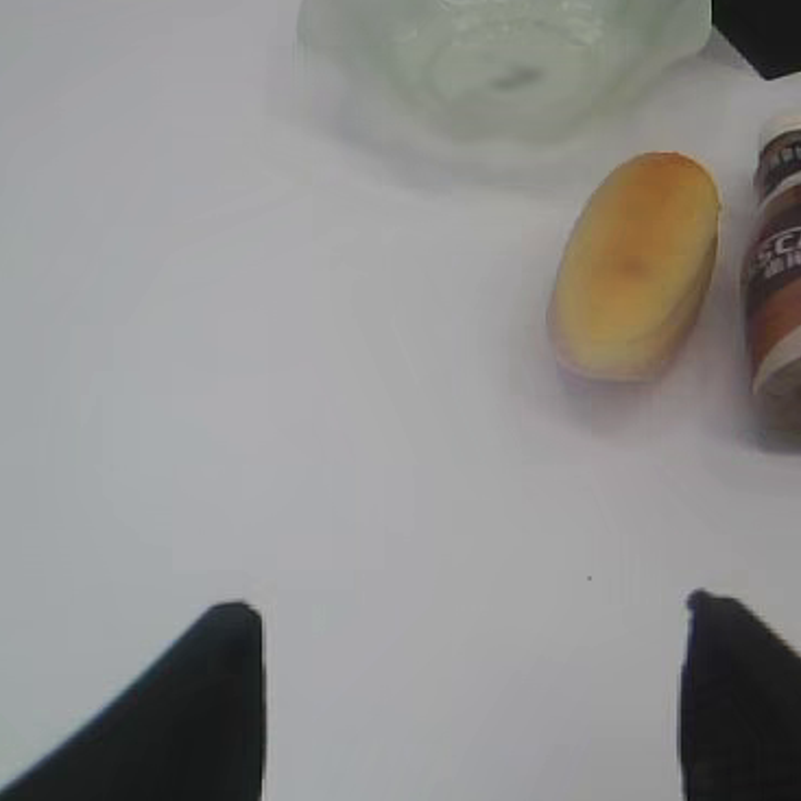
Input: Ignore everything else; how wide is the bread at [631, 260]?
A: 0.03 metres B: 0.06 metres
Output: B
